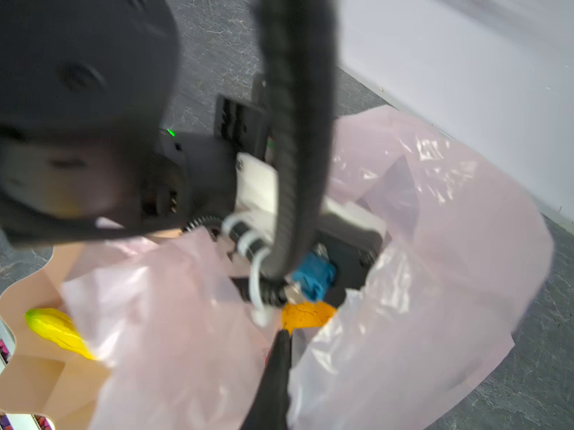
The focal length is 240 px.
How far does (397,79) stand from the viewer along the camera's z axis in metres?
0.479

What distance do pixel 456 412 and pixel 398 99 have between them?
1.638ft

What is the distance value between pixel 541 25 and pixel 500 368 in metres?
0.435

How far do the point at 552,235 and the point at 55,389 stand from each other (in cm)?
74.8

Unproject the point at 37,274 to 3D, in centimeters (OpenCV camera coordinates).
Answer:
(-30.7, 6.8, 29.5)

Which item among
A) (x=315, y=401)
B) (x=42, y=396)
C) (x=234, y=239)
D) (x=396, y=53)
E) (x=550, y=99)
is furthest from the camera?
(x=396, y=53)

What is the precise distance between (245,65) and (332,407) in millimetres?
592

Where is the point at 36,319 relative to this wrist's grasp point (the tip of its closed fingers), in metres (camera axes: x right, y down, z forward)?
(-0.285, 0.062, 0.177)

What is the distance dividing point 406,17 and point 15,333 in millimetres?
692

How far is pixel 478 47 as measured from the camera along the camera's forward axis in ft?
1.208

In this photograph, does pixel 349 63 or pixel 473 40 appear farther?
pixel 349 63

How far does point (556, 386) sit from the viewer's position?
34.0cm

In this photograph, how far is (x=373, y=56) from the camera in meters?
0.488

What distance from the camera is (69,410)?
259 mm

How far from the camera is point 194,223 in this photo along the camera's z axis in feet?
0.438

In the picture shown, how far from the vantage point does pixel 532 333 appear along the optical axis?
362 millimetres

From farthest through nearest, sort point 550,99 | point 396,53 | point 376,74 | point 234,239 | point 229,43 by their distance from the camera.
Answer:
point 229,43
point 376,74
point 396,53
point 550,99
point 234,239

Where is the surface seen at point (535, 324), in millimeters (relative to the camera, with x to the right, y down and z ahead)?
(373, 153, 367)

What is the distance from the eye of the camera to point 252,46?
0.549m

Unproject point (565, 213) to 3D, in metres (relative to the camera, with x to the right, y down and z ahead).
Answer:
(0.471, -0.002, 0.410)

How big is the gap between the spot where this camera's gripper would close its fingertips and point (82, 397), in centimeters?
32.6

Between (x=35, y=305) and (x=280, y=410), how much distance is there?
1.277ft

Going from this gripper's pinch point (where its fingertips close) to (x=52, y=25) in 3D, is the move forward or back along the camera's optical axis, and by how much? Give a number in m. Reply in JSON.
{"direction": "back", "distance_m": 0.049}

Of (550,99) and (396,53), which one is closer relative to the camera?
(550,99)

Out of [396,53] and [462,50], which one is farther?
[396,53]

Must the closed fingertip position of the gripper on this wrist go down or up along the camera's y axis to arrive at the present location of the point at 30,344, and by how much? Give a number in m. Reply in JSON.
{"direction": "down", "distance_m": 0.091}

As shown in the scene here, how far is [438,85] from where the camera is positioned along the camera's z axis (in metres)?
0.436
